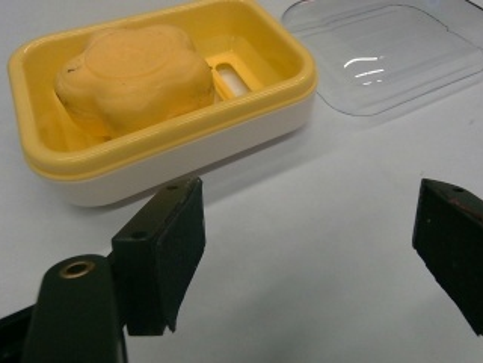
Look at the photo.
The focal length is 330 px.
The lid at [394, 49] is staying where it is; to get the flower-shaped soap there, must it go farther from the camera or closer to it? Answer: farther
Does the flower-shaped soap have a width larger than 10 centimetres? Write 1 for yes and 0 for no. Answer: 0
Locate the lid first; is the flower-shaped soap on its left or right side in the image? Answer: left
